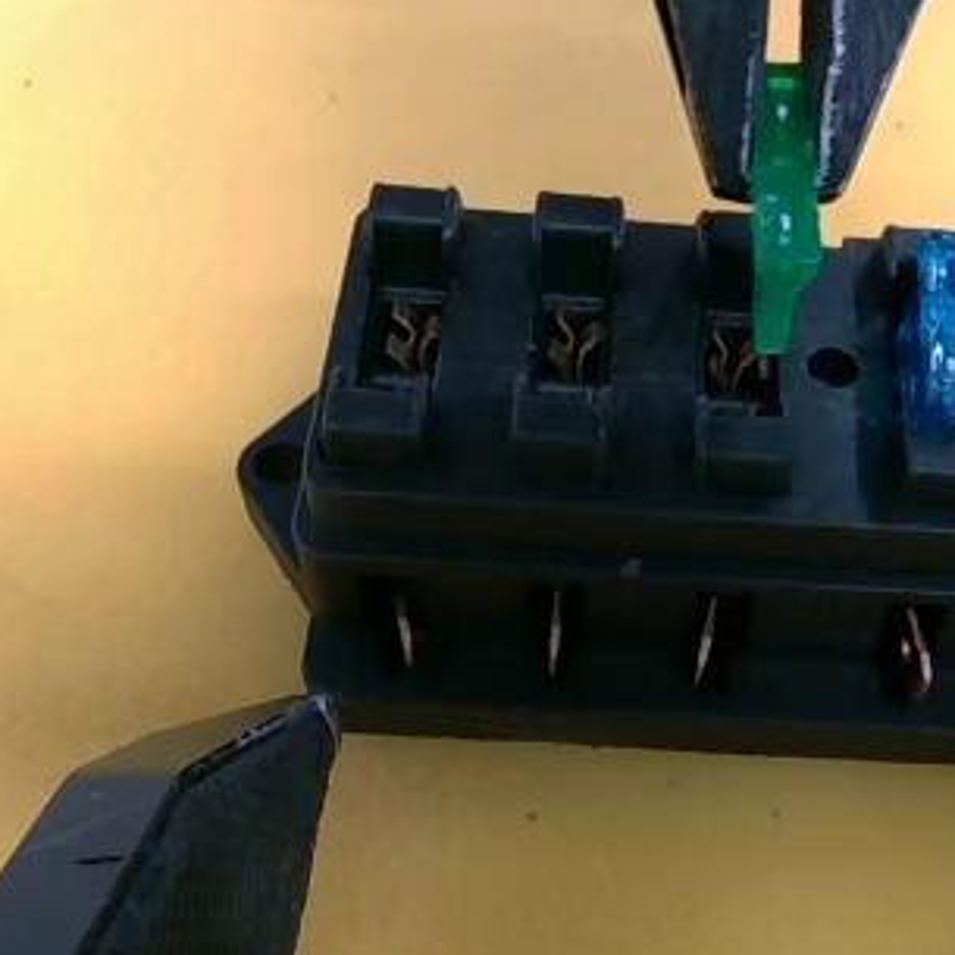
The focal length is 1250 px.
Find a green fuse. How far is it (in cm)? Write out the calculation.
Pixel: (787, 195)
Edge pixels: (780, 63), (789, 345)
Size in pixels = √((789 − 780)² + (345 − 63)²) = 282 px
Real size ≈ 2.2 cm
Distance from the camera = focal length × real size ÷ size in pixels = 1250 × 2.2 ÷ 282 = 9.8 cm
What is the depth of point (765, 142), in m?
0.095
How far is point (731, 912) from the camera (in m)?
0.114
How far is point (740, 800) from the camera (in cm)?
12.0
